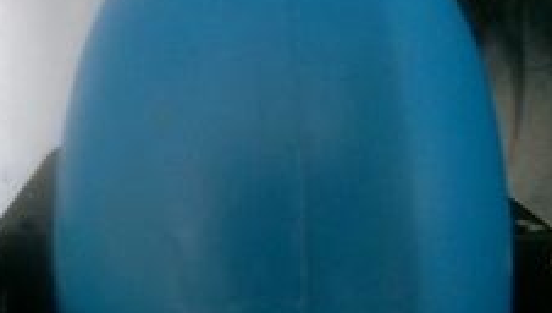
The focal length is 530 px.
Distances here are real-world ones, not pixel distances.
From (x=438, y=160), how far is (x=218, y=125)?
2.7 centimetres

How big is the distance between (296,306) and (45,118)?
288 mm

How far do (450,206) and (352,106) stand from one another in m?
0.02

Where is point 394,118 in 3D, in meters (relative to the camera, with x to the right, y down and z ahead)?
(0.014, -0.005, 0.067)

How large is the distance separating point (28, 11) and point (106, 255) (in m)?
0.27

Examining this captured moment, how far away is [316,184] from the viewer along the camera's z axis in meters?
0.06

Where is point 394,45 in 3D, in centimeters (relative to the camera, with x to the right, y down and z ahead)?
(1.4, -1.4, 7.0)

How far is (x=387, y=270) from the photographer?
6.5 cm

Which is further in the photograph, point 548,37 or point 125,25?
point 548,37

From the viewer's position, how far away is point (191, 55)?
0.218 ft

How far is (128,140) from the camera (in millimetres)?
65

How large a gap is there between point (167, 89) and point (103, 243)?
0.02m

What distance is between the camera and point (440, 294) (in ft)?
0.22

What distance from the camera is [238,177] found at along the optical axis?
64mm

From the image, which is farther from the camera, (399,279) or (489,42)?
(489,42)

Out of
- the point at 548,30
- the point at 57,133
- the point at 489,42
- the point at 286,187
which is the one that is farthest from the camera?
the point at 489,42

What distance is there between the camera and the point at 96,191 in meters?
0.07

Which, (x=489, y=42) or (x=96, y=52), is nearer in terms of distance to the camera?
(x=96, y=52)

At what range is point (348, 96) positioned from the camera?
67 mm

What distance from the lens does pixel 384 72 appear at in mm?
68

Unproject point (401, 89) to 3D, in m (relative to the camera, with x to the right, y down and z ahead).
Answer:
(0.015, -0.008, 0.068)

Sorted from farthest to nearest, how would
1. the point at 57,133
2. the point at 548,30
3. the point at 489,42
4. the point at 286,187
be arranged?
the point at 489,42
the point at 548,30
the point at 57,133
the point at 286,187

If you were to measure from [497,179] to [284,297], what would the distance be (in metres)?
0.03
